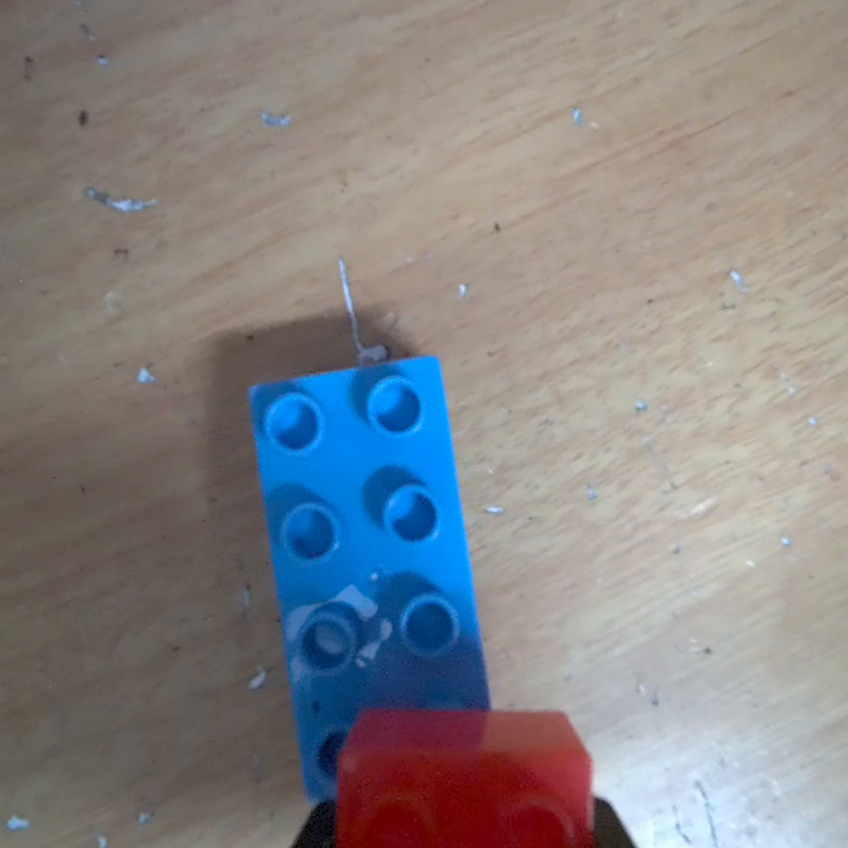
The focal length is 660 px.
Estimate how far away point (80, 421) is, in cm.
12.4
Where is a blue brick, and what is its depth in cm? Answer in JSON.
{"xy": [358, 470], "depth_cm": 10.6}
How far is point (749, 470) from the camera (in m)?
0.129
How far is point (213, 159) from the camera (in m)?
0.126
